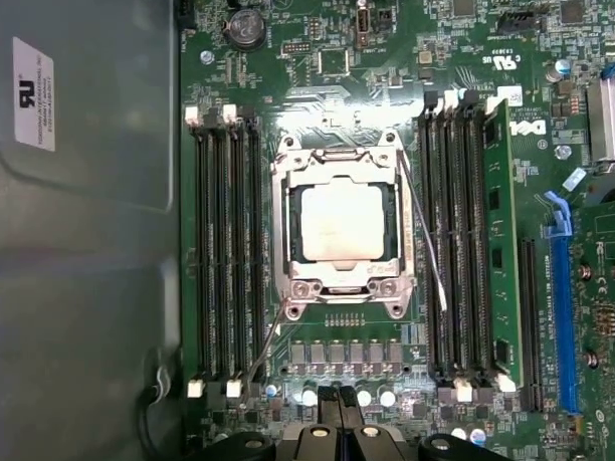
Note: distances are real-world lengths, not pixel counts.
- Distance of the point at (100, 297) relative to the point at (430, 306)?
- 15.7 centimeters
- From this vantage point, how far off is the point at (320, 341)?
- 21.3 centimeters
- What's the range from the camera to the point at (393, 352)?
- 20.8 centimeters
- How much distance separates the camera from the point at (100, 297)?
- 15.5 centimeters
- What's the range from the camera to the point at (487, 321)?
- 20.5 centimeters
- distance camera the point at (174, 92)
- 22.7 centimeters
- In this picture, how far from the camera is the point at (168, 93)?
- 21.9 centimeters
